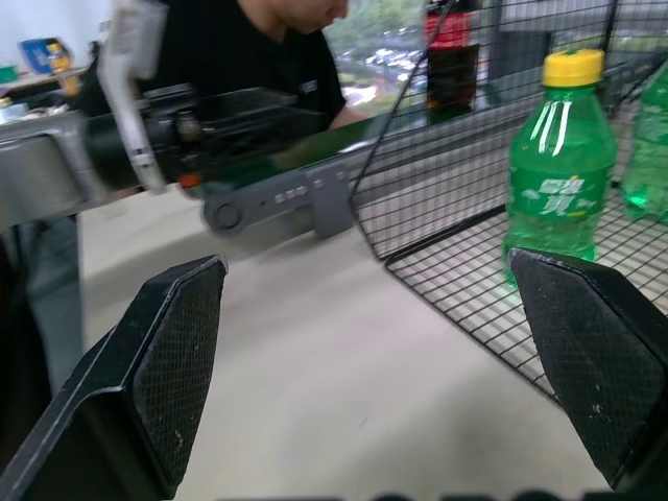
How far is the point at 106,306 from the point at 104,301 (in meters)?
0.011

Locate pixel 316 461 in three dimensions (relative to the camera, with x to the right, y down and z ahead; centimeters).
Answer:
(-0.6, 11.2, 21.6)

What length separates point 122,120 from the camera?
0.236 m

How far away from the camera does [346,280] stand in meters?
0.347

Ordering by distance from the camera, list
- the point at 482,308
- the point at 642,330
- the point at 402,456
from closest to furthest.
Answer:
the point at 642,330 → the point at 402,456 → the point at 482,308

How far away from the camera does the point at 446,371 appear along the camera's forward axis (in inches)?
9.99

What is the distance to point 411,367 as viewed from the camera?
0.852ft

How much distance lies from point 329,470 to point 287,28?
74.4 cm

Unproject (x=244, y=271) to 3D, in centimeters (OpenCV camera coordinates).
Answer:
(-7.7, 2.1, 38.2)

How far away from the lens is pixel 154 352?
6.4 cm

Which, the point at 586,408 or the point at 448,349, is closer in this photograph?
the point at 586,408

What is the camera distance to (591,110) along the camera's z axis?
227 millimetres

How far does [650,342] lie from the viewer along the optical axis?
0.198 feet

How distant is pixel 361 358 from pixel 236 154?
155 mm

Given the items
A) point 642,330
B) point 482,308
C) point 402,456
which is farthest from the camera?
point 482,308

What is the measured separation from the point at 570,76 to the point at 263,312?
25.4cm

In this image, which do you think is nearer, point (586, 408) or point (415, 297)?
point (586, 408)

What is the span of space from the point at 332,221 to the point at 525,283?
0.301m

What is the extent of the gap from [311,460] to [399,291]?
0.148m

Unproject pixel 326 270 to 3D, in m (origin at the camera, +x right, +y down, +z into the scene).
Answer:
(-0.002, 0.019, 0.363)

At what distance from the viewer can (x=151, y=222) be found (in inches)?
19.78

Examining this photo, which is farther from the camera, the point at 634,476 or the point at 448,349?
the point at 448,349

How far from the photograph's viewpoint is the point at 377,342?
281mm
